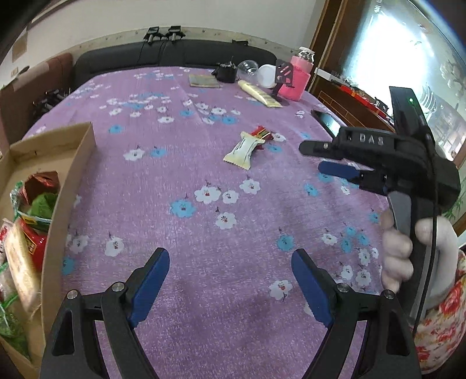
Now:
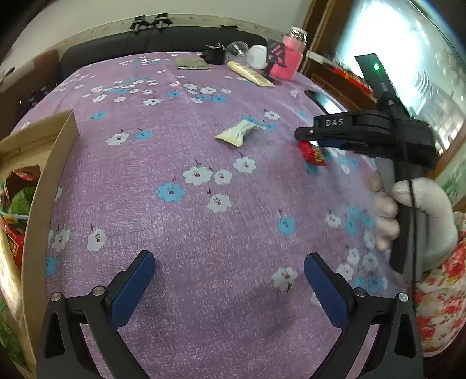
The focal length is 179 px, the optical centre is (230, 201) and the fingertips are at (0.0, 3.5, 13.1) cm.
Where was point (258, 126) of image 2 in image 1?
[264, 148]
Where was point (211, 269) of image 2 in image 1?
[216, 278]
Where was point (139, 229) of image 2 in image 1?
[154, 240]
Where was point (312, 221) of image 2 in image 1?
[309, 239]
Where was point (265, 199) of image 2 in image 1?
[267, 218]
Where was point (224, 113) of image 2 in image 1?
[233, 134]
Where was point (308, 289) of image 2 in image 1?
[302, 300]
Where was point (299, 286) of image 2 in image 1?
[293, 297]
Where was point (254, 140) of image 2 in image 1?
[260, 163]
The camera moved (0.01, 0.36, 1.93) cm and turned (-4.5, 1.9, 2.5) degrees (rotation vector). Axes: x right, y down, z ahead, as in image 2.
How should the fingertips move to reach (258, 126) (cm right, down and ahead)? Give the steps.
In image 1: (264, 148)
Lens distortion: small
With the camera's turn undone = (264, 148) rotated by (4.5, -1.9, -2.5) degrees = (256, 131)
Shift in y = 131 - 126 = 5 px, too small to triangulate
Estimated depth ≈ 23.3 cm
Right of the camera ≈ 3.9 cm
Down from the camera ≈ -10.4 cm
From the fingertips = (right, down, depth) - fingertips = (3.9, -10.4, 23.3) - (0.0, 3.5, 13.1) = (3.9, -13.9, 10.2) cm
If I closed now, would that point be between the fingertips? no
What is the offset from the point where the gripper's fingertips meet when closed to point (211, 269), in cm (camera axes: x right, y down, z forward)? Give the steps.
In image 1: (216, 278)
Lens distortion: small
With the camera's turn undone = (216, 278) rotated by (4.5, -1.9, -2.5) degrees = (214, 263)
Shift in y = 263 - 269 = -6 px, too small to triangulate
Estimated depth ≈ 11.6 cm
Right of the camera ≈ -1.3 cm
Down from the camera ≈ 4.7 cm
From the fingertips = (right, down, depth) - fingertips = (-1.3, 4.7, 11.6) - (0.0, 3.5, 13.1) = (-1.3, 1.2, -1.5) cm
If I closed now, would that point be between the fingertips? yes
